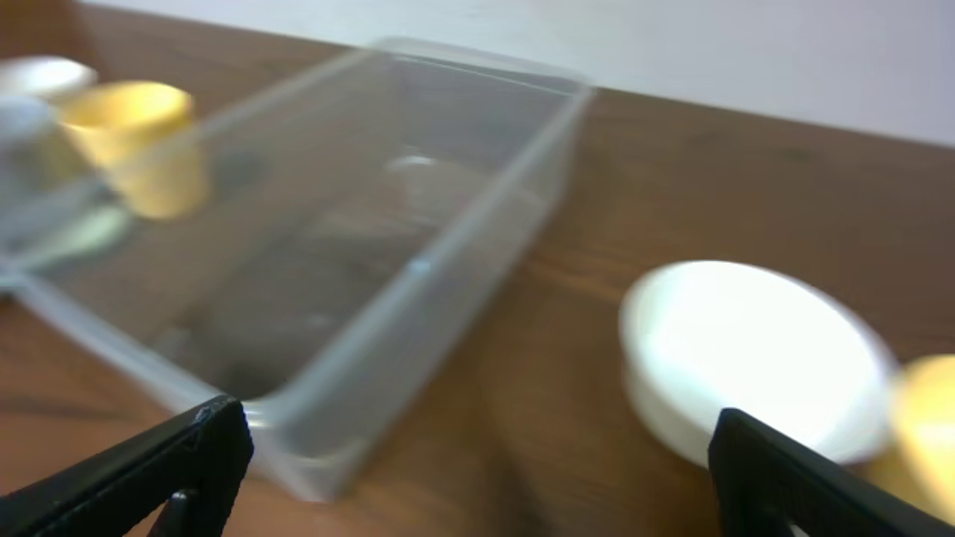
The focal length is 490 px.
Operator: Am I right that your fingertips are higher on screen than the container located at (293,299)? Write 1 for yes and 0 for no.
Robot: 0.
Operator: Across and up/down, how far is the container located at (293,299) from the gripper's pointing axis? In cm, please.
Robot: Move 12.0 cm left and 8.0 cm down.
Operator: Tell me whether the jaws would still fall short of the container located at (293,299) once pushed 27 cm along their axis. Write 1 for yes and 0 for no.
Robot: 0
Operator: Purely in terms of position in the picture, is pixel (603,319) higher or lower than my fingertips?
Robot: Pixel (603,319) is higher in the picture.
